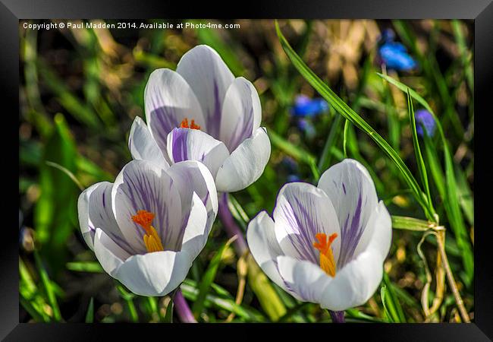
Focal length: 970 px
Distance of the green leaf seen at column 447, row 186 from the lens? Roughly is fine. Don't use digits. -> three hundred eighty-nine millimetres
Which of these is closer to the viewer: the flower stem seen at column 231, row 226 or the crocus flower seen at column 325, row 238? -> the crocus flower
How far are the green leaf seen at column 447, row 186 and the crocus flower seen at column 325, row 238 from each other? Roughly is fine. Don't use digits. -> eighty-four millimetres
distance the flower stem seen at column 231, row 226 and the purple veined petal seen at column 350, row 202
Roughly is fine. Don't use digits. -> seventy-one millimetres
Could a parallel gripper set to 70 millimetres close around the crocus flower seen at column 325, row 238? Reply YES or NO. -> YES
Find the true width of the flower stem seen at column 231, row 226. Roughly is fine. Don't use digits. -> five millimetres
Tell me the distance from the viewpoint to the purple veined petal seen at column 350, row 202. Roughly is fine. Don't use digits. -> three hundred twenty-four millimetres
